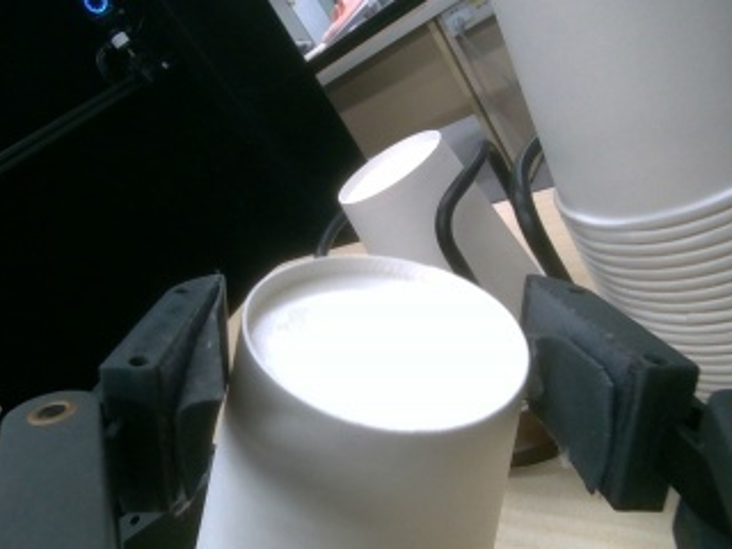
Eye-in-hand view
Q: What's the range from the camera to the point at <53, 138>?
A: 107.3 centimeters
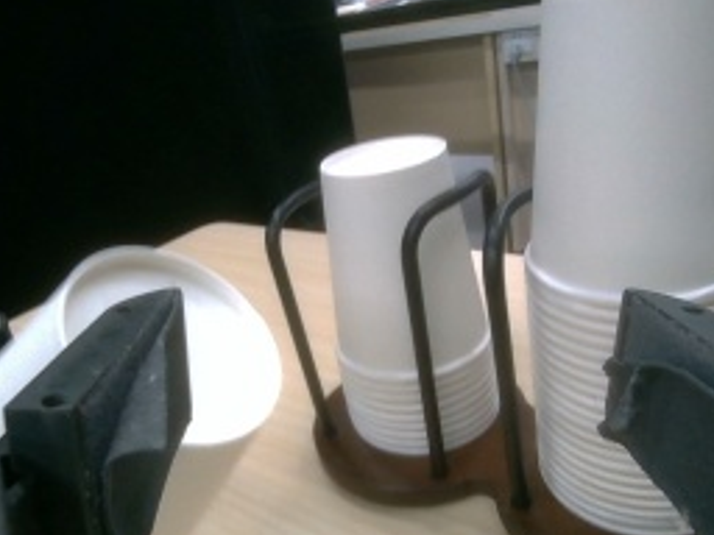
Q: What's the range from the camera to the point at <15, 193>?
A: 110.8 centimeters
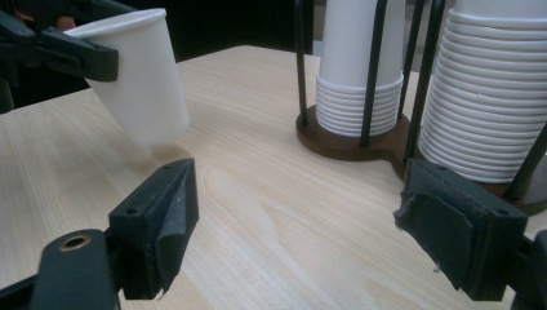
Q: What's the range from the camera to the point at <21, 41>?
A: 16.5 centimeters
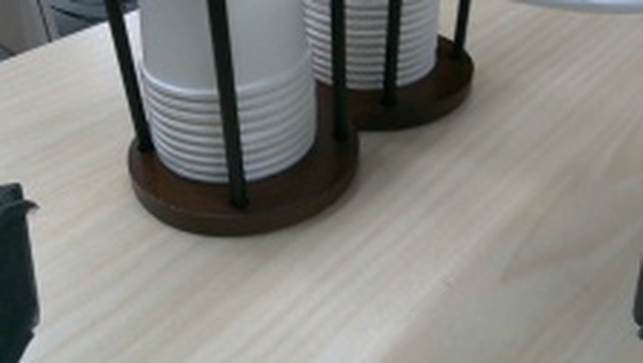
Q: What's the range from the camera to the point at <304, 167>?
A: 27.0 centimeters
